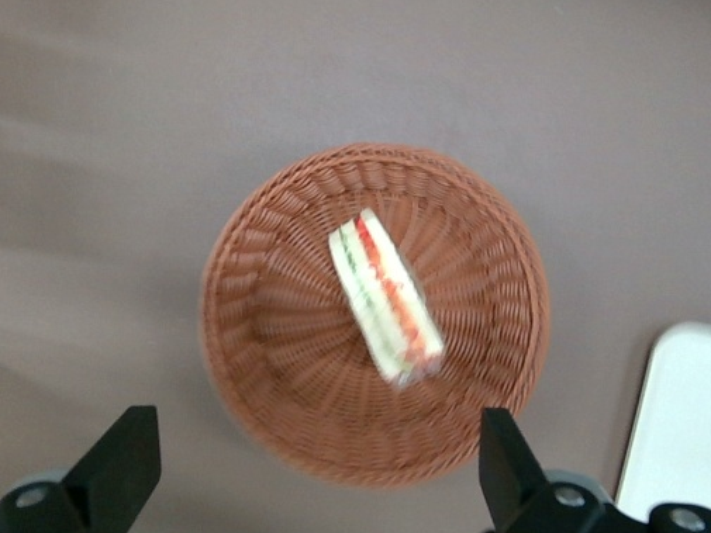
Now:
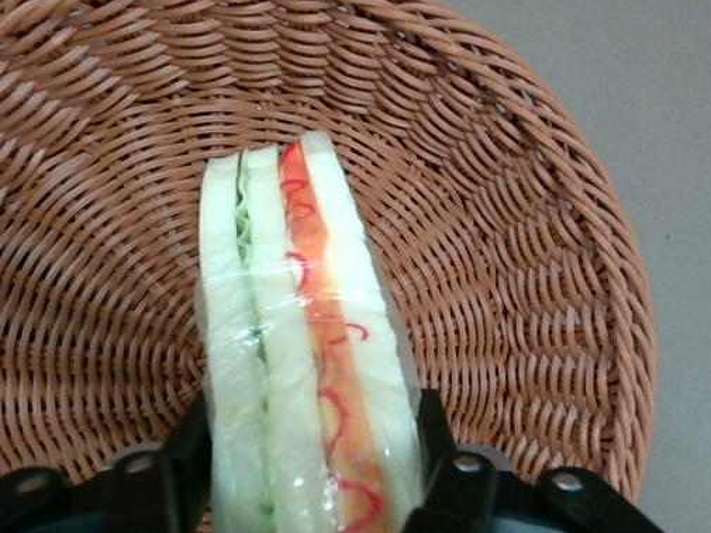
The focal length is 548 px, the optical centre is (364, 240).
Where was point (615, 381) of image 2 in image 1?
[525, 267]
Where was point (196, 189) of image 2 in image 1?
[326, 244]
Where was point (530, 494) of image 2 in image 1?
on the gripper
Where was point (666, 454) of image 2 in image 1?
[592, 290]
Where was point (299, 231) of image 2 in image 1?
[370, 255]
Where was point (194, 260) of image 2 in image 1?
[336, 274]
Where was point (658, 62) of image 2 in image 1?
[522, 97]
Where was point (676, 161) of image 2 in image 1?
[548, 143]
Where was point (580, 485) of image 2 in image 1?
on the gripper
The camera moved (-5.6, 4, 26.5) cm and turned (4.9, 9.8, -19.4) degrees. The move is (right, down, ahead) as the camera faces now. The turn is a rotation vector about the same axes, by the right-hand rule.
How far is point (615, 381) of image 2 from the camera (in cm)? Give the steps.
In image 1: (525, 267)
Lens distortion: small
Without the rotation = (525, 267) rotated by (-4.9, -9.8, 19.4) degrees = (405, 347)
Parallax in x = 405 - 615 = -210 px
Pixels from centre = 405 - 364 = 41 px
Depth = (focal length * move right - pixels from centre * move ahead) / parallax = (548 * (-5.6) - 41 * 26.5) / (-210) = (-3068.8 - 1086.5) / (-210) = -4155.3 / (-210) = 19.8 cm
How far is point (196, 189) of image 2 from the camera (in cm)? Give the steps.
In image 1: (326, 244)
Lens distortion: small
Without the rotation = (326, 244) rotated by (-4.9, -9.8, 19.4) degrees = (224, 262)
Parallax in y = 262 - 189 = 73 px
Pixels from centre = 262 - 240 = 22 px
Depth = (focal length * move down - pixels from centre * move ahead) / parallax = (548 * 4 - 22 * 26.5) / 73 = (2192 - 583) / 73 = 1609 / 73 = 22.0 cm
